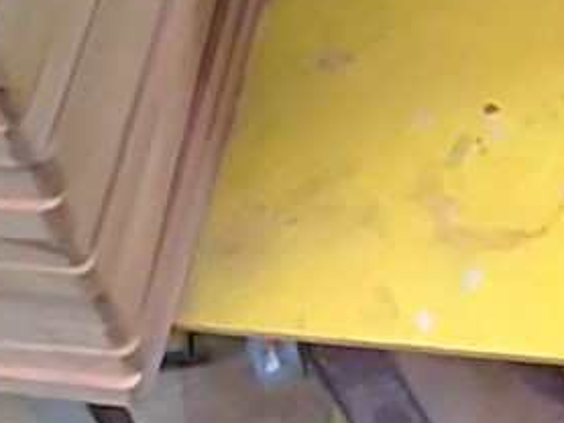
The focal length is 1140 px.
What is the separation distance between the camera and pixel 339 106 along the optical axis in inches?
18.32

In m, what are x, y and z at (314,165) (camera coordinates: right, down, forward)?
(0.013, -0.018, 0.451)

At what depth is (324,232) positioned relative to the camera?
1.422ft

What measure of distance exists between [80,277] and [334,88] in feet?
0.57

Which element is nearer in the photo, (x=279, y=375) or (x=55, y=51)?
(x=55, y=51)

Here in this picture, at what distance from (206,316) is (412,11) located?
0.539ft

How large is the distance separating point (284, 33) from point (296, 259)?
0.375 feet

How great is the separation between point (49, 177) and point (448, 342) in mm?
168

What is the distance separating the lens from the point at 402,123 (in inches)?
17.99

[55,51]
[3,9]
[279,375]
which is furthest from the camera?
[279,375]

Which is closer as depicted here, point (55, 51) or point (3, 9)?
point (3, 9)

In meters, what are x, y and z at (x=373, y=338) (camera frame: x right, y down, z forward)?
(0.033, 0.046, 0.408)

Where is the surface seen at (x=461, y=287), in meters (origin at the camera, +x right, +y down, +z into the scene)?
(0.065, 0.028, 0.412)

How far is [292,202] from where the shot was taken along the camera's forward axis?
0.44 m

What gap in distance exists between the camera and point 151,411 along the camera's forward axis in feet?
2.72

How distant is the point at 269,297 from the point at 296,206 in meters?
0.04

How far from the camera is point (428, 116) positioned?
45.6cm

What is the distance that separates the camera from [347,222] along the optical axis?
0.43 metres

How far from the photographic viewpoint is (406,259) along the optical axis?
0.42m

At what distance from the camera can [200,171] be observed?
44.3 centimetres

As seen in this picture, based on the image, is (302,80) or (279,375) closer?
(302,80)

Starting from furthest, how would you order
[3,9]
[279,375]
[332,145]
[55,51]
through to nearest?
[279,375] > [332,145] > [55,51] > [3,9]

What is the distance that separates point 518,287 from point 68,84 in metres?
0.18
